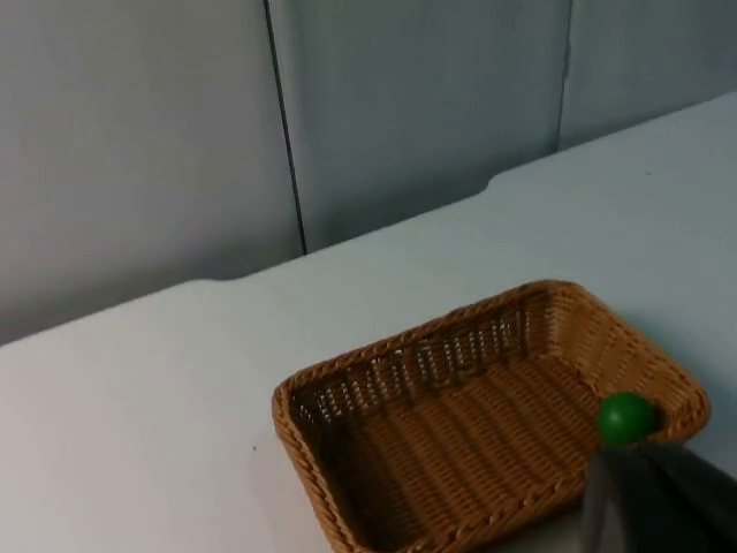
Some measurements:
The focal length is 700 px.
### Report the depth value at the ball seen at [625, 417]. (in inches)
From the viewpoint of this photo, the ball seen at [625, 417] is 20.7 in away.

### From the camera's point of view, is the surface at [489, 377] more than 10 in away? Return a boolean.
True

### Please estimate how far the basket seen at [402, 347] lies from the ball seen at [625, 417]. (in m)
The direct distance between the basket seen at [402, 347] and the ball seen at [625, 417] works out to 0.182 m.

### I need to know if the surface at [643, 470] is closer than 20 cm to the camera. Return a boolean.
True

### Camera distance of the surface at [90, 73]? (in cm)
Along the camera's viewing axis, the surface at [90, 73] is 67.7 cm out.

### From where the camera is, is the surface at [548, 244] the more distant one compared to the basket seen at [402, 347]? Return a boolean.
True

